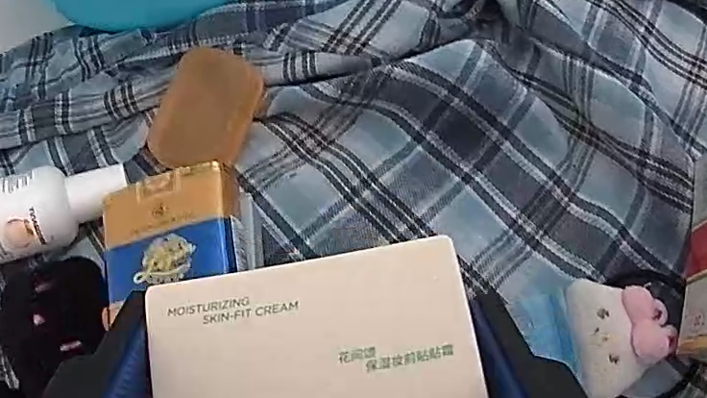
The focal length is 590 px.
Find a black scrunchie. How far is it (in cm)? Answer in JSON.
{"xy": [18, 337], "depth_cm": 20.1}
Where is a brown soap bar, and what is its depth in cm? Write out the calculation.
Pixel: (210, 107)
Edges: (163, 95), (248, 133)
Size in pixels = √((248 − 163)² + (133 − 95)²) = 93 px
Actual size ≈ 4.4 cm
Distance = focal length × actual size ÷ size in pixels = 590 × 4.4 ÷ 93 = 27.9 cm
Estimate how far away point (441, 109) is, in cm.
26.1
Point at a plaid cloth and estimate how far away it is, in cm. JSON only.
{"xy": [508, 97], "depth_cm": 25.0}
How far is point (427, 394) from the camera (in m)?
0.092
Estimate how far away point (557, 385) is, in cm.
8.3
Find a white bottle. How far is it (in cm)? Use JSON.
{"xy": [18, 217], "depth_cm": 23.7}
